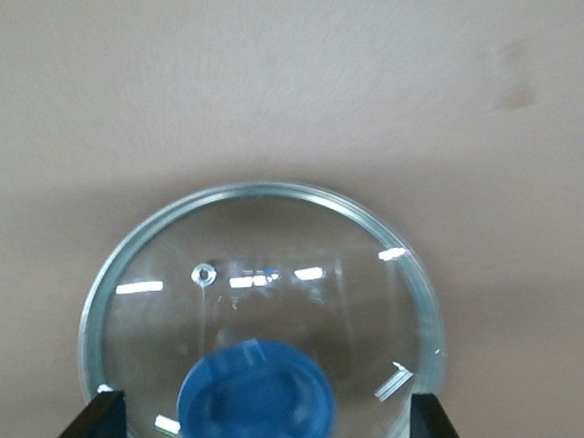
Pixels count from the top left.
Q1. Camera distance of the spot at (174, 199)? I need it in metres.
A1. 0.225

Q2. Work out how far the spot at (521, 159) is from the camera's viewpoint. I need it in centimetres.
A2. 22.5

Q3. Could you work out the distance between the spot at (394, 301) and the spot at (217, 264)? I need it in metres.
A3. 0.087

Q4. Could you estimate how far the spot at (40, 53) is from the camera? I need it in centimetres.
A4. 21.2

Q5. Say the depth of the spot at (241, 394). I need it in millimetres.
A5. 216

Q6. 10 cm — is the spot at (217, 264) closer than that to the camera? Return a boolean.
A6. False

